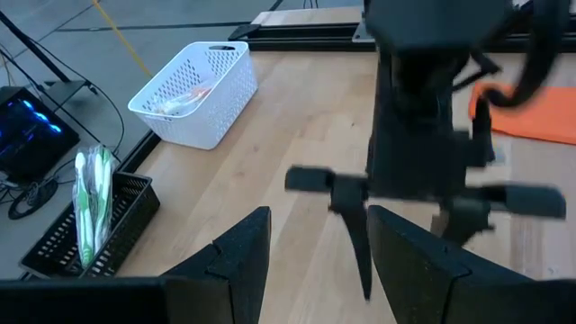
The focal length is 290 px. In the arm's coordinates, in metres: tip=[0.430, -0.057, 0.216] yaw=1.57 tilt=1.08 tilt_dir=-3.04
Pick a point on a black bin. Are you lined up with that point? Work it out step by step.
Black bin: at (50, 261)
Going straight down, the gripper lands: below the image
Offset right in the image ≈ -0.375 m
Offset up in the image ≈ 0.098 m
Image right, in the arm's axes = (cos(yaw), sin(yaw)) = (cos(1.57), sin(1.57)) = (0.001, 1.000)
Image up, in the arm's axes = (-sin(yaw), cos(yaw)) = (-1.000, 0.001)
Move = offset right · image right + offset up · image up = -0.375 · (0.001, 1.000) + 0.098 · (-1.000, 0.001) = (-0.098, -0.375) m
New position = tip + move = (0.430, -0.057) + (-0.098, -0.375) = (0.332, -0.432) m
Length of the move = √((-0.098)² + (-0.375)²) = 0.388 m
Lined up (within 0.02 m)? 0.388 ≥ 0.02, so no
